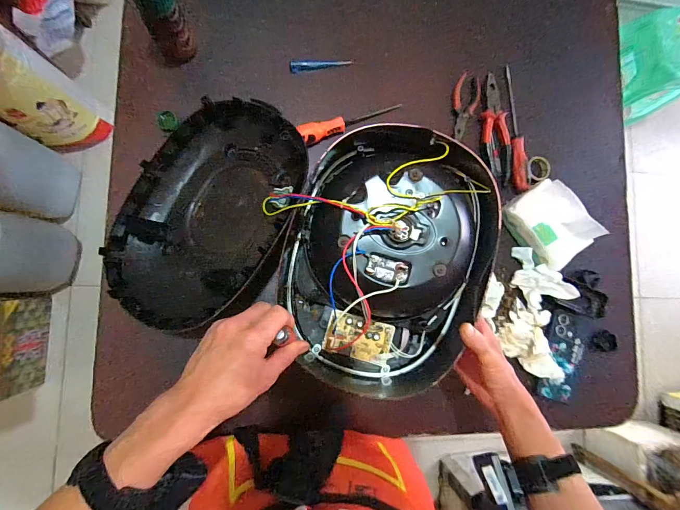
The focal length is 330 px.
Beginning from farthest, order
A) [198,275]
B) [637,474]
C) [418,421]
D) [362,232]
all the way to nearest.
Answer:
[637,474] > [418,421] > [198,275] > [362,232]

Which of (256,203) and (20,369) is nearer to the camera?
(256,203)

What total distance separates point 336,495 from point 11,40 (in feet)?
4.37

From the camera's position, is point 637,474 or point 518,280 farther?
point 637,474

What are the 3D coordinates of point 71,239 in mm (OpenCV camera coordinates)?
(-987, -57, 1226)

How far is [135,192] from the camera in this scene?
52.2cm

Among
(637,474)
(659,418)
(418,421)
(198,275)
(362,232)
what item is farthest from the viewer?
(659,418)

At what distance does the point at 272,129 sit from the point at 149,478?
44.9 centimetres

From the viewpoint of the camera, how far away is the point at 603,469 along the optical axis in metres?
1.27

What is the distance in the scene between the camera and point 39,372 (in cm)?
111.7

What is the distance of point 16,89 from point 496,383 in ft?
4.53

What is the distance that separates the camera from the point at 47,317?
3.738 feet

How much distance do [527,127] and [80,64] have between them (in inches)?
61.71

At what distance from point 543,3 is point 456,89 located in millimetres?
355

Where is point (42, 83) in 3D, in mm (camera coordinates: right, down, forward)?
(-881, -510, 989)

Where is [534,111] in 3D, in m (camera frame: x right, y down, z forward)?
(0.469, -0.347, 0.803)

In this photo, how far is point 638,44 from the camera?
4.024 ft

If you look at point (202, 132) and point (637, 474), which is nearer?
point (202, 132)

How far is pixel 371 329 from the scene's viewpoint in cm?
49.6

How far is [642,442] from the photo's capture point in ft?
4.33

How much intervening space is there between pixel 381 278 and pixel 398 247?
0.04 metres

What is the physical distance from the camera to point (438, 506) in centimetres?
123.6

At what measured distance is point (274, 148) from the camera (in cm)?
51.5
